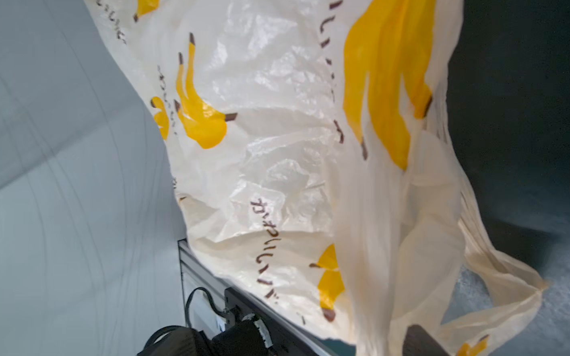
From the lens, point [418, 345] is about 0.078 m away.
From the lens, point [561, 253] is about 0.142 m away.
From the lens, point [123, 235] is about 0.533 m away.
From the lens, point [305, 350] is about 0.314 m away.
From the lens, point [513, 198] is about 0.155 m away.
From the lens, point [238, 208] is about 0.169 m away.
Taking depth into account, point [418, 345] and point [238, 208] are 0.118 m apart.
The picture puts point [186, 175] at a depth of 0.204 m.
